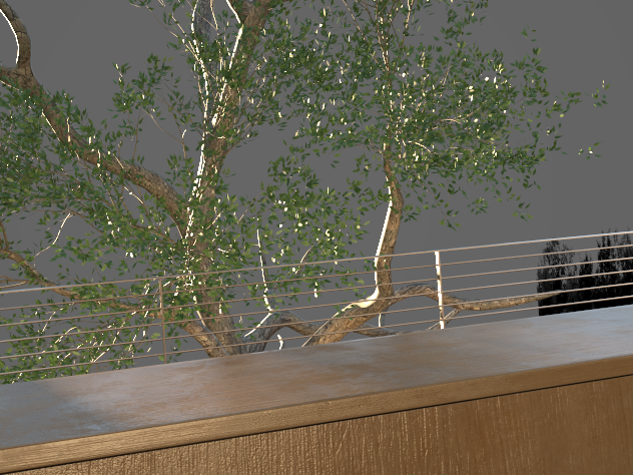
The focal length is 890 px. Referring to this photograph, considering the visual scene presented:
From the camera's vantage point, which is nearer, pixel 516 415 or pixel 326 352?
pixel 516 415

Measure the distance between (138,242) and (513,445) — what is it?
6343mm

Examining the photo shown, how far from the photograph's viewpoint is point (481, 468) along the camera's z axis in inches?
35.3

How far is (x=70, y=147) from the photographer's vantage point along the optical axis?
792cm

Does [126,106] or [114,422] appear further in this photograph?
[126,106]

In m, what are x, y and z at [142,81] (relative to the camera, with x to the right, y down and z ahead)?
(-1.67, -1.50, 8.57)

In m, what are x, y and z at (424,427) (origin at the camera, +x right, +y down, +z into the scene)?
(0.11, 0.19, 0.88)

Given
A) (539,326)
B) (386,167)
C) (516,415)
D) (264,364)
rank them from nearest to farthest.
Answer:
(516,415) < (264,364) < (539,326) < (386,167)

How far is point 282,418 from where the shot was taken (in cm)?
84

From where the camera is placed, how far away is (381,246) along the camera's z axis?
10.7m

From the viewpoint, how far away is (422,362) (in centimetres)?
100

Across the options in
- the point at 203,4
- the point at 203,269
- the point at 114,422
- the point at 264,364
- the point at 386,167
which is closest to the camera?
the point at 114,422

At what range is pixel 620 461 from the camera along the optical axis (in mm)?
940

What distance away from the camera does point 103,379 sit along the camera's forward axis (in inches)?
41.4

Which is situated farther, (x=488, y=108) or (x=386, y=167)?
(x=386, y=167)

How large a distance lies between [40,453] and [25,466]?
2cm

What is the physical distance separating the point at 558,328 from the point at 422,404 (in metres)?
0.34

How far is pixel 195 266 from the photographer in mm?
8050

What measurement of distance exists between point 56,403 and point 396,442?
352 mm

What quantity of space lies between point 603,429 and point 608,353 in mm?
82

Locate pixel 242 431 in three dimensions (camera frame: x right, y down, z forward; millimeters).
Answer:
(-67, 176, 833)

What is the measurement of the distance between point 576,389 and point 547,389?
3 cm

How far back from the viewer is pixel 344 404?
86 centimetres
